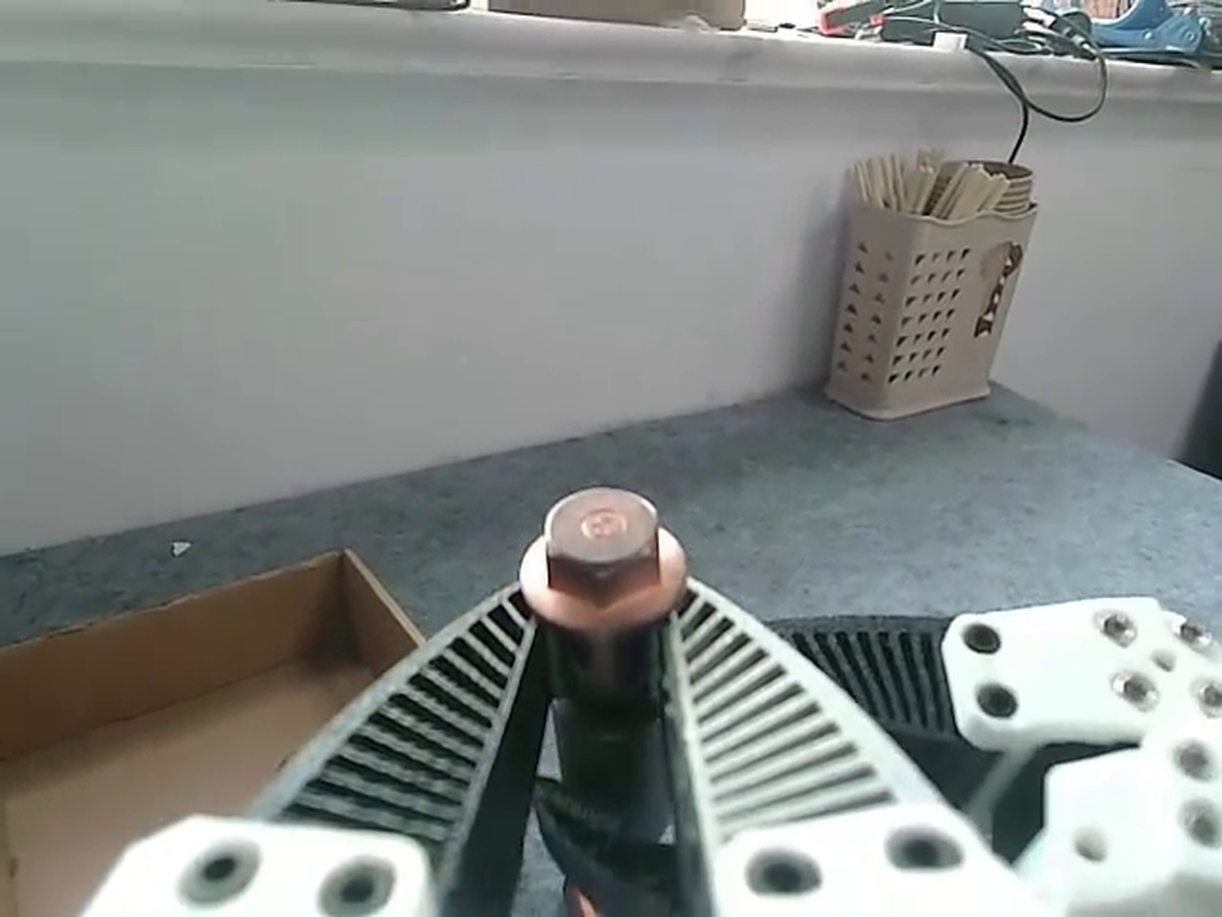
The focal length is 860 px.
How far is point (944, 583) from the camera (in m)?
0.49
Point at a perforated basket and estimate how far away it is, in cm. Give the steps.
Location: (927, 291)
Edge pixels: (915, 410), (943, 221)
Apparent size = sqrt((943 - 915)**2 + (410 - 221)**2) = 191 px
Real size ~ 15.4 cm
Depth = focal length * real size / apparent size = 860 * 15.4 / 191 = 69.3 cm
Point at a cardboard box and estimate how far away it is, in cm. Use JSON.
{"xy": [149, 717], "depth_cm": 35.8}
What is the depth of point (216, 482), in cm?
49.1
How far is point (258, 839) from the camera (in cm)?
7.6
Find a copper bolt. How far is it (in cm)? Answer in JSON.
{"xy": [604, 572], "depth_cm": 11.3}
